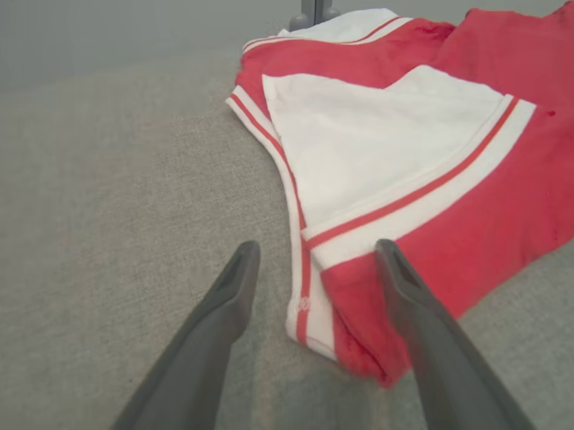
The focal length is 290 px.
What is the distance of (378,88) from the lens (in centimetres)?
18.7

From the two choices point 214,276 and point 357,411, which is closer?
point 357,411

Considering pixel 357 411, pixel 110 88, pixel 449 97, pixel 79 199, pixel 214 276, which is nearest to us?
pixel 357 411

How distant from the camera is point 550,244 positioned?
0.406 ft

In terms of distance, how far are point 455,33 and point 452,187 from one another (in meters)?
0.164

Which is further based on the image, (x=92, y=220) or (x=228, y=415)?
(x=92, y=220)

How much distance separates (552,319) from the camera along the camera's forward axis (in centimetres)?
10.9

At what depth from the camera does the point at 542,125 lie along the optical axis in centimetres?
15.1

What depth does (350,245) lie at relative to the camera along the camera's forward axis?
0.120 m

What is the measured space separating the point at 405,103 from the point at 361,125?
0.033 meters

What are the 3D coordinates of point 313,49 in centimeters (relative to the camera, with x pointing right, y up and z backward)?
(1.9, 11.8, -21.2)

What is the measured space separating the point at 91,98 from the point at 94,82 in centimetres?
2.5

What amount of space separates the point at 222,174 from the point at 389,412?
129mm

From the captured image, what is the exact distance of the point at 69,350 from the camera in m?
0.109

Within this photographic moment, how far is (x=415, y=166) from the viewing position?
14.3 centimetres

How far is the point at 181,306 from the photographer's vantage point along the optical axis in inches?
4.62

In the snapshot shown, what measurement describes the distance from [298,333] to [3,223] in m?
0.145

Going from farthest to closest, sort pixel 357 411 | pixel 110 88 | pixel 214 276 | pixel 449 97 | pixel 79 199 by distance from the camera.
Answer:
1. pixel 110 88
2. pixel 449 97
3. pixel 79 199
4. pixel 214 276
5. pixel 357 411

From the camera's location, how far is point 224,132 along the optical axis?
17.8 centimetres

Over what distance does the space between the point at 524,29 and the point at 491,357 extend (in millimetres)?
293

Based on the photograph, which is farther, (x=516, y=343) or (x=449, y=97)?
(x=449, y=97)

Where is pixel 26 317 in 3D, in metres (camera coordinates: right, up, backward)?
(-0.099, -0.039, -0.117)

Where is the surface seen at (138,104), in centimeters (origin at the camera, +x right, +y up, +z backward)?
(-9.5, 7.1, -20.1)
